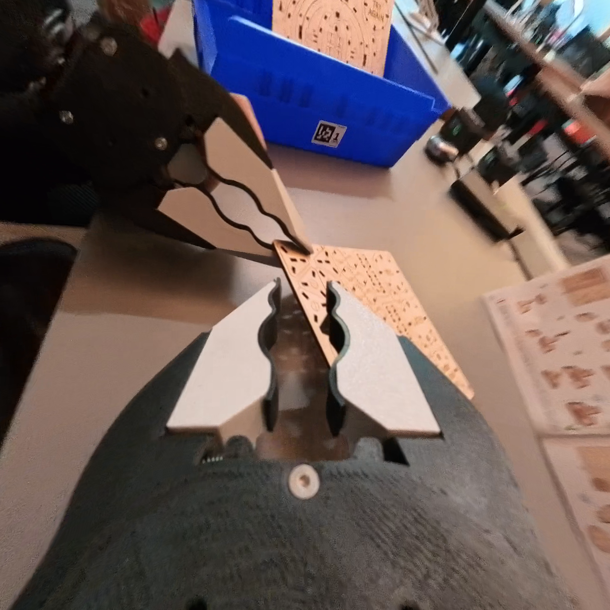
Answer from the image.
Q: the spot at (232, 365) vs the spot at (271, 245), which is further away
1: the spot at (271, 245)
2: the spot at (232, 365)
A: 1
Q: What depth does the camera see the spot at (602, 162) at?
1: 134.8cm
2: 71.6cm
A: 1
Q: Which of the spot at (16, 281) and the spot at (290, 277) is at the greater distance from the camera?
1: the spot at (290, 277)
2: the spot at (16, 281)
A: 2
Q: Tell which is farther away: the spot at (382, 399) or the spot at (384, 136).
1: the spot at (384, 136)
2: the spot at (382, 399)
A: 1
